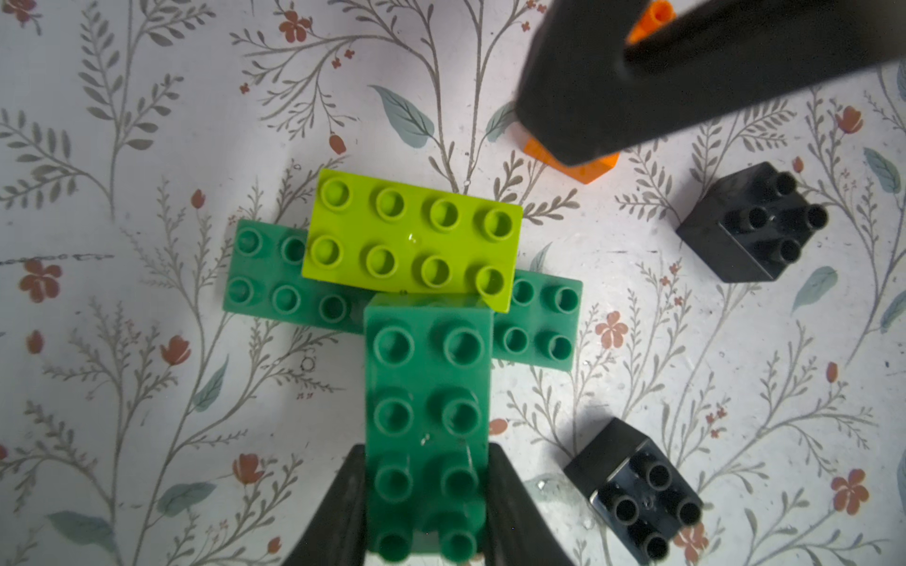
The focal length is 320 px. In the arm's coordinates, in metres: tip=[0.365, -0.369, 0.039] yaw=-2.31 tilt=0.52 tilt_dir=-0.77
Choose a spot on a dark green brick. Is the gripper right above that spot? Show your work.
Dark green brick: pixel (426, 382)
Going straight down, the gripper lands at: (431, 458)
Error right in the image ≈ -0.002 m
Error up in the image ≈ 0.026 m
Image right, in the arm's axes = (cos(yaw), sin(yaw)) = (cos(-2.31), sin(-2.31)) = (-0.674, -0.739)
Image up, in the arm's axes = (-sin(yaw), cos(yaw)) = (0.739, -0.674)
Move = error right × image right + error up × image up = -0.002 × (-0.674, -0.739) + 0.026 × (0.739, -0.674) = (0.021, -0.016) m
New position = tip + move = (0.365, -0.369) + (0.021, -0.016) = (0.386, -0.385) m
Distance to move = √(0.021² + (-0.016)²) = 0.026 m
Lined up (within 0.02 m)? 0.026 ≥ 0.02, so no
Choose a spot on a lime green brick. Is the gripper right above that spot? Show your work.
Lime green brick: pixel (411, 241)
Going straight down, the gripper lands at: (431, 458)
Error right in the image ≈ -0.006 m
Error up in the image ≈ 0.060 m
Image right, in the arm's axes = (cos(yaw), sin(yaw)) = (cos(-2.31), sin(-2.31)) = (-0.674, -0.739)
Image up, in the arm's axes = (-sin(yaw), cos(yaw)) = (0.739, -0.674)
Move = error right × image right + error up × image up = -0.006 × (-0.674, -0.739) + 0.060 × (0.739, -0.674) = (0.048, -0.036) m
New position = tip + move = (0.365, -0.369) + (0.048, -0.036) = (0.413, -0.405) m
Distance to move = √(0.048² + (-0.036)²) = 0.060 m
Lined up (within 0.02 m)? 0.060 ≥ 0.02, so no
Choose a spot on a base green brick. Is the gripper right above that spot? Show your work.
Base green brick: pixel (274, 284)
Going straight down, the gripper lands at: (431, 458)
Error right in the image ≈ -0.058 m
Error up in the image ≈ 0.050 m
Image right, in the arm's axes = (cos(yaw), sin(yaw)) = (cos(-2.31), sin(-2.31)) = (-0.674, -0.739)
Image up, in the arm's axes = (-sin(yaw), cos(yaw)) = (0.739, -0.674)
Move = error right × image right + error up × image up = -0.058 × (-0.674, -0.739) + 0.050 × (0.739, -0.674) = (0.076, 0.009) m
New position = tip + move = (0.365, -0.369) + (0.076, 0.009) = (0.441, -0.360) m
Distance to move = √(0.076² + 0.009²) = 0.077 m
Lined up (within 0.02 m)? 0.077 ≥ 0.02, so no
